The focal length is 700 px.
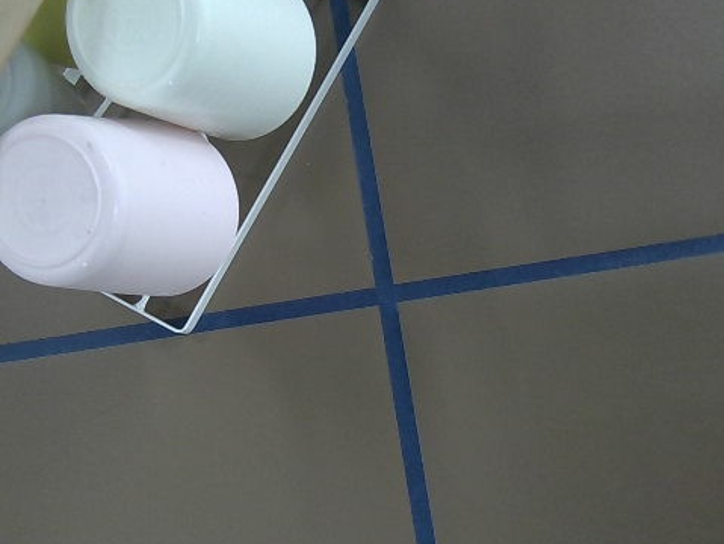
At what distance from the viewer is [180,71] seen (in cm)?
24.1

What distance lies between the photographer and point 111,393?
0.37 meters

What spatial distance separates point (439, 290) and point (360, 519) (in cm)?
12.8

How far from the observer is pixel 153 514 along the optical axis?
36.5cm

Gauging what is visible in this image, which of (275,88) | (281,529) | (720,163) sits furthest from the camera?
(720,163)

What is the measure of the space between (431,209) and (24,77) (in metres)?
0.22

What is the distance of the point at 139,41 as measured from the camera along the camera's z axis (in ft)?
0.79

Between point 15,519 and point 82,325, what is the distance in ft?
0.36

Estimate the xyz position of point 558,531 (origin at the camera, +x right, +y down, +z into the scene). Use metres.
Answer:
(0.102, 0.134, 0.367)

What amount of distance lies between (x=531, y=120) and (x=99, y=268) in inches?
10.17

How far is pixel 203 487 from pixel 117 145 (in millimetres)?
207

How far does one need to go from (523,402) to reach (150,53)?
253mm

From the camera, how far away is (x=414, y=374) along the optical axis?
0.38 m

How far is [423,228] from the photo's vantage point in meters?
0.39

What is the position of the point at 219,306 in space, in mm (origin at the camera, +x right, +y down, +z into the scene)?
(-78, 19, 381)

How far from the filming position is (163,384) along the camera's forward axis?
1.230ft

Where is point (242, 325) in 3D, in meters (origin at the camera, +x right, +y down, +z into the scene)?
(-0.065, 0.029, 0.380)

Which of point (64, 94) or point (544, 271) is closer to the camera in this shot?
point (64, 94)

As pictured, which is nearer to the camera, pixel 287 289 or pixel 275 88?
pixel 275 88

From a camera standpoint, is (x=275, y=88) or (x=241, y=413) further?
(x=241, y=413)

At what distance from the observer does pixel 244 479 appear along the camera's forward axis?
0.37m

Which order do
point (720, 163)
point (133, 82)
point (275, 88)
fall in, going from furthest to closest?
point (720, 163) → point (275, 88) → point (133, 82)

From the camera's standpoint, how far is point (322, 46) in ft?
1.31
